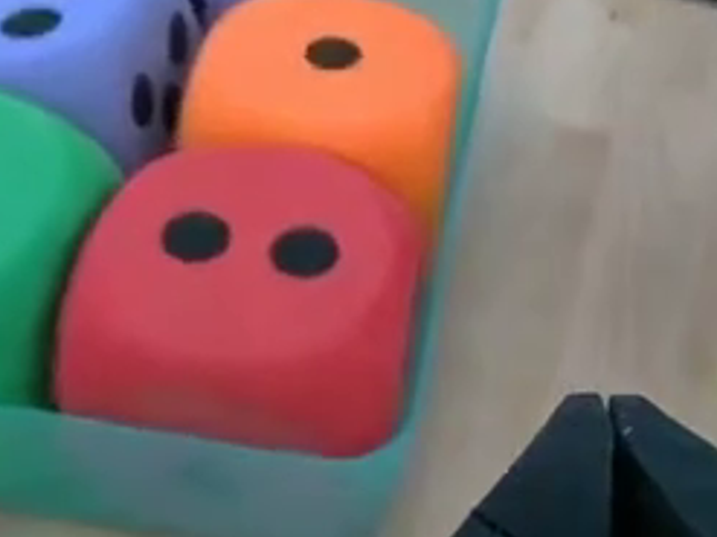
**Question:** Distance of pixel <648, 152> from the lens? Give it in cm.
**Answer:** 38.4 cm

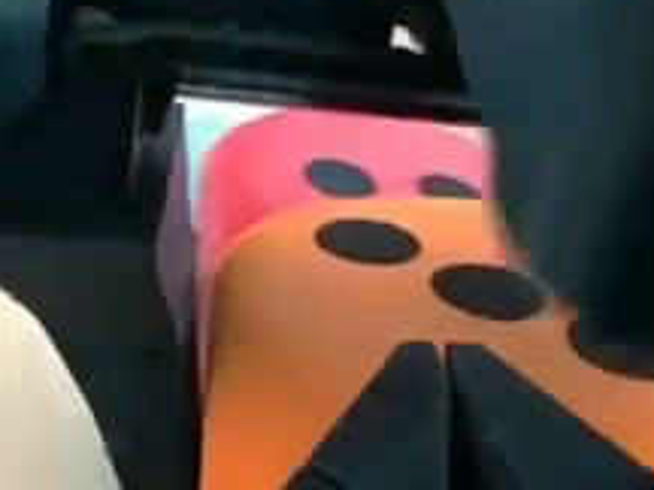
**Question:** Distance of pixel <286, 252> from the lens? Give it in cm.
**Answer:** 14.8 cm

